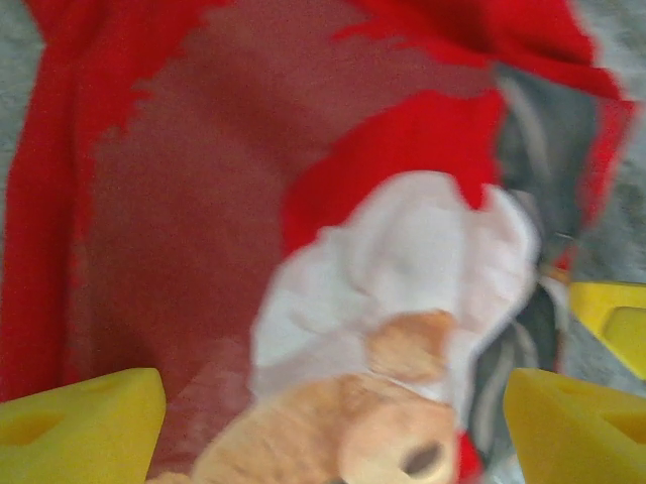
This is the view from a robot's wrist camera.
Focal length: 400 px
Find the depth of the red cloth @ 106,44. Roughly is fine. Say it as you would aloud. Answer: Eighty-three millimetres
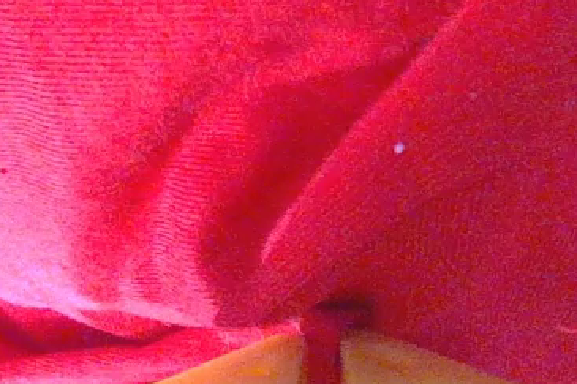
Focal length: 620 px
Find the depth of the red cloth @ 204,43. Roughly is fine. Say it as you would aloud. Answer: Sixty-nine millimetres
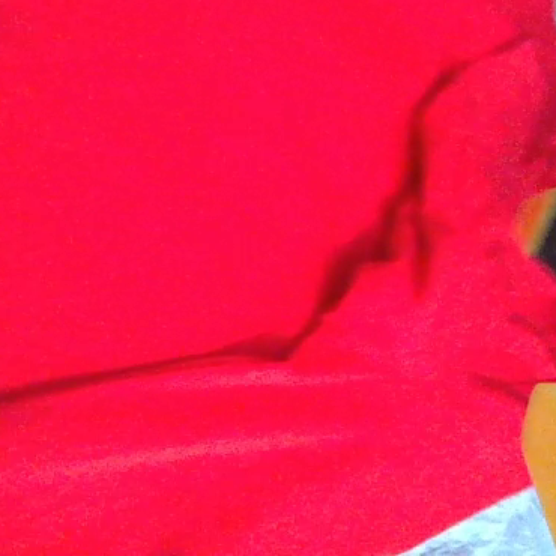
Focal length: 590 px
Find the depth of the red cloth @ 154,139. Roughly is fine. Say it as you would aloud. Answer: Two hundred fifteen millimetres
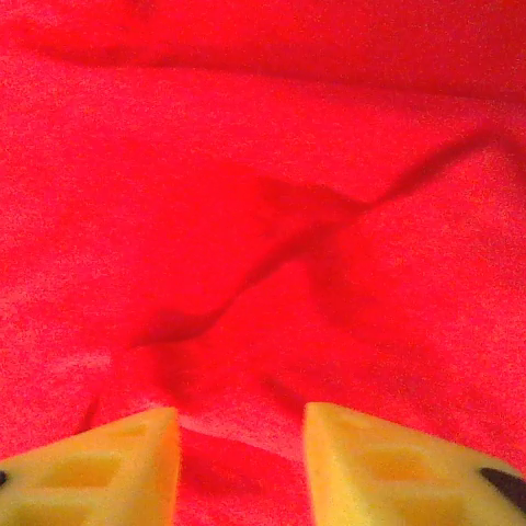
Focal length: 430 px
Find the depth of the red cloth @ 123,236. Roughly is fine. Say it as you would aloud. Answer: One hundred sixty-two millimetres
